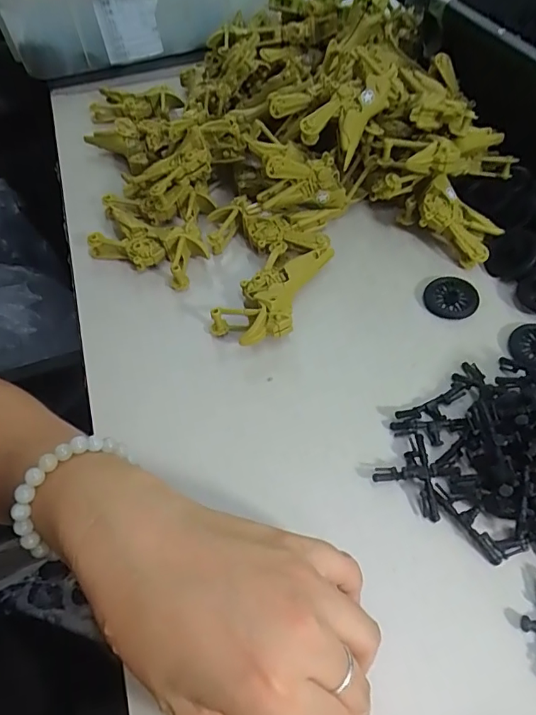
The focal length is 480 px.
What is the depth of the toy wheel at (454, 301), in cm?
35.7
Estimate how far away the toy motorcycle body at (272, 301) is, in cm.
35.5
